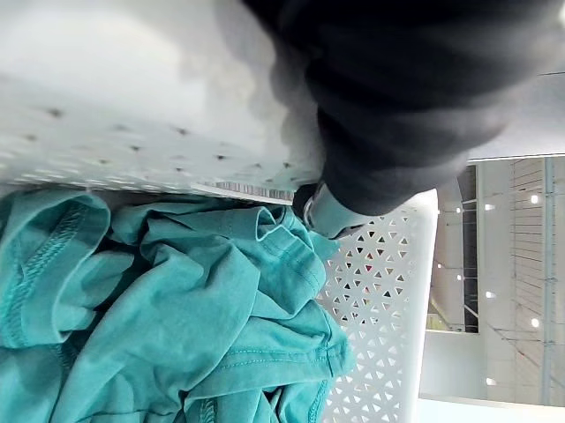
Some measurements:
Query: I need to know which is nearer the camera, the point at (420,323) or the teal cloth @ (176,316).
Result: Closer: the teal cloth @ (176,316)
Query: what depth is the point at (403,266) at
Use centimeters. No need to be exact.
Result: 20cm.
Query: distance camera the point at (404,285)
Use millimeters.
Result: 200mm or so.
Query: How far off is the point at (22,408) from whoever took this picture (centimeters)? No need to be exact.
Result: 11cm or so.
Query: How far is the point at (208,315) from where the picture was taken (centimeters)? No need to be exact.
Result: The camera is 14cm from the point at (208,315).
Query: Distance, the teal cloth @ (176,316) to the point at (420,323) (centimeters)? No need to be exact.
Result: Just about 17cm.
